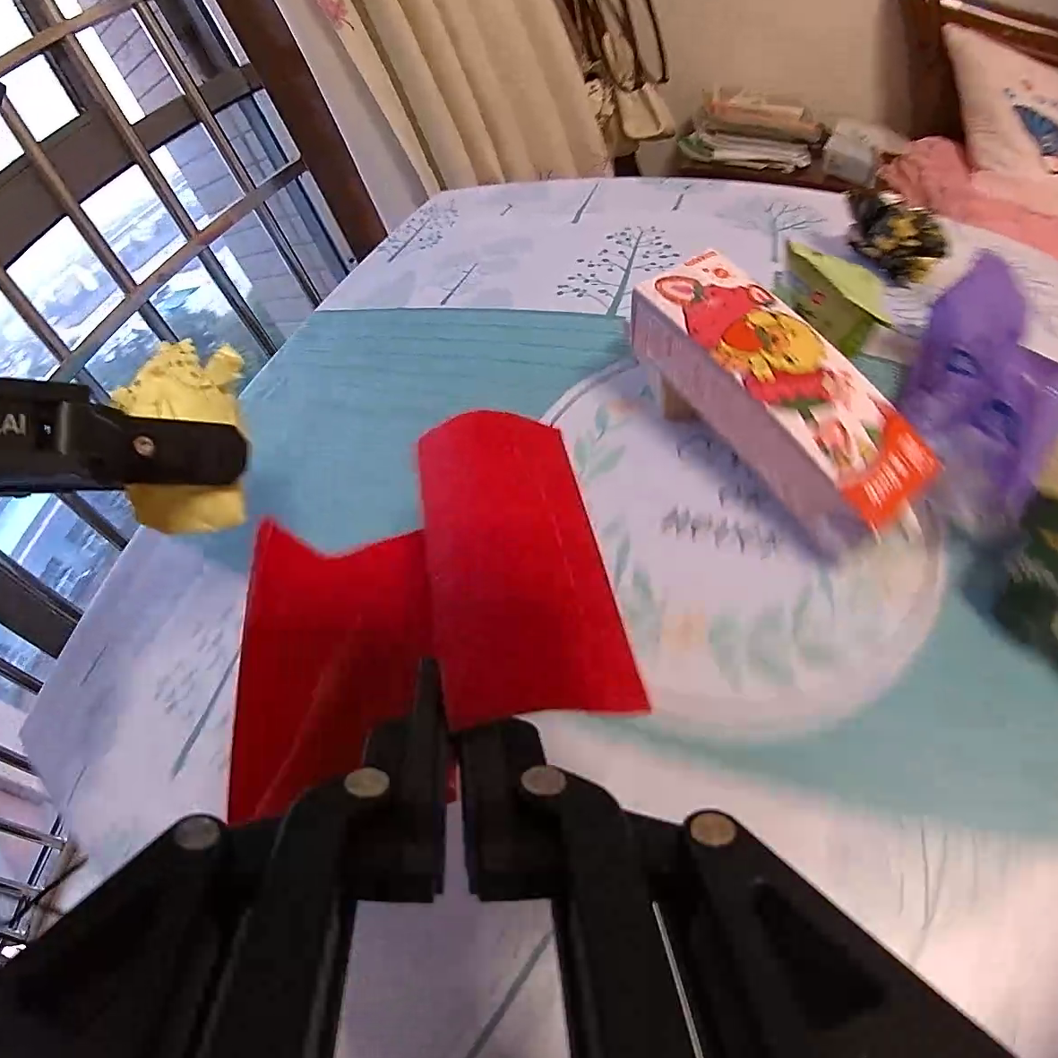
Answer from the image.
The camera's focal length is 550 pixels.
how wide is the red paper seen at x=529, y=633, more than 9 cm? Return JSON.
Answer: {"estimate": false}
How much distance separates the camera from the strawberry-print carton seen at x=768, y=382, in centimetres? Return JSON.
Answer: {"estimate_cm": 16.7}
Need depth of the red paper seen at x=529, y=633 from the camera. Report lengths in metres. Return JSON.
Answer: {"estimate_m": 0.099}
